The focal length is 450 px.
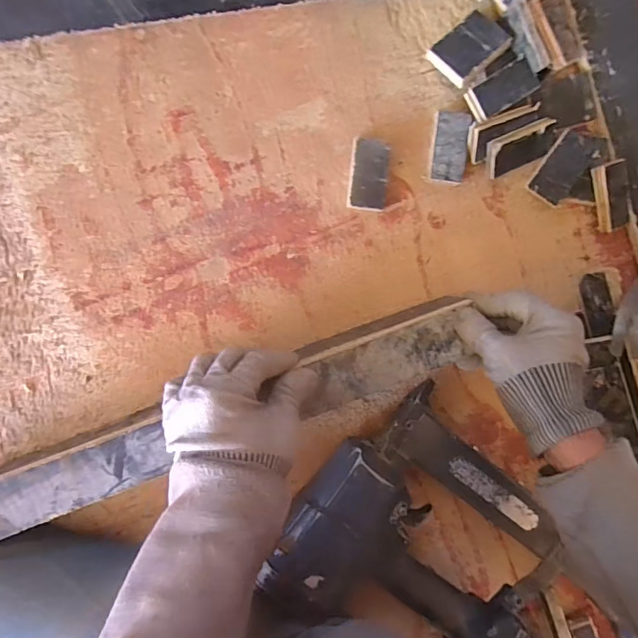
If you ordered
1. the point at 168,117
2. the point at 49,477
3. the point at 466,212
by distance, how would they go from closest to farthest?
the point at 49,477
the point at 168,117
the point at 466,212

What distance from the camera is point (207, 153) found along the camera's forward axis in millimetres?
425

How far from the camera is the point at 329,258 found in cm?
44.7

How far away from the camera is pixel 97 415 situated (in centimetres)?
43.0

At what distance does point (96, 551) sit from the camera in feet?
1.40

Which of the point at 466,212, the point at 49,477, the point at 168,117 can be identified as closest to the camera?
the point at 49,477

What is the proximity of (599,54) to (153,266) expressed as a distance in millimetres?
491

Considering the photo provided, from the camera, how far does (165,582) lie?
287 millimetres

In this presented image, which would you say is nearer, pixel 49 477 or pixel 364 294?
pixel 49 477

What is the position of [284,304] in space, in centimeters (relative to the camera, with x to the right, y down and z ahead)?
(-3.4, -1.5, 44.6)

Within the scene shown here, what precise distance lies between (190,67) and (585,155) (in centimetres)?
39.2

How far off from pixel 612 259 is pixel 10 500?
0.62 meters

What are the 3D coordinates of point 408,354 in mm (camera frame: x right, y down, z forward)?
(81, 32, 403)

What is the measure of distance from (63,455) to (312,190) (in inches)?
12.73

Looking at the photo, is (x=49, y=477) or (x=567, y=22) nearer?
(x=49, y=477)

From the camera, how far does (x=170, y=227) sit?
0.43 m

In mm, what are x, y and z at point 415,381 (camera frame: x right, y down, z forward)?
(101, 65, 466)

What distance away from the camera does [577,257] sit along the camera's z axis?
1.586ft

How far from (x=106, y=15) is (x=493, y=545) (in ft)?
2.12

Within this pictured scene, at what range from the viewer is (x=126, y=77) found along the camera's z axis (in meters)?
0.41

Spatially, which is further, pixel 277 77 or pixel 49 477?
pixel 277 77

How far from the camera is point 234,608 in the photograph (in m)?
0.28

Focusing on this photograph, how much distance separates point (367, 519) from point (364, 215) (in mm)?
287
